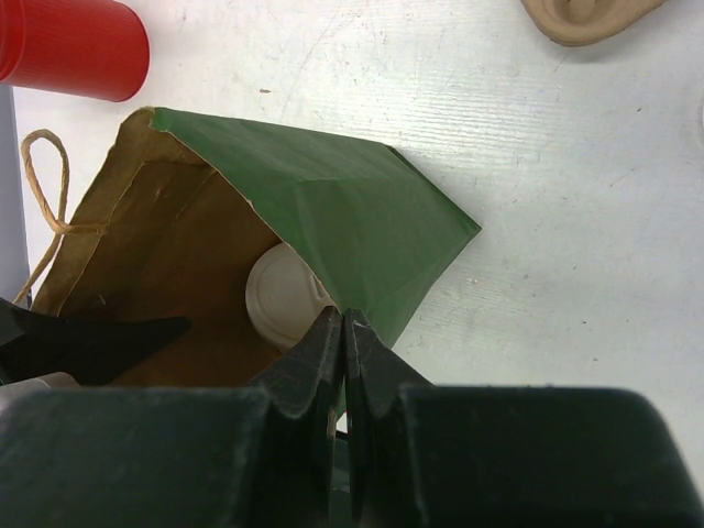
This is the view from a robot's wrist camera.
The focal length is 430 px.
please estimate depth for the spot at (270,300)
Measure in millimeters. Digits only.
322
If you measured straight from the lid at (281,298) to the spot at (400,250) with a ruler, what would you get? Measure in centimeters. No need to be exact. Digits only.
14
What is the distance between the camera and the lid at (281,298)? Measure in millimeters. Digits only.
319
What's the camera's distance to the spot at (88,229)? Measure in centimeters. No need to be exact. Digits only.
19
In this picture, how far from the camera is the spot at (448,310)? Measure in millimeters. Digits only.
398
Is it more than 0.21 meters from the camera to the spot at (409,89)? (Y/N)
Y
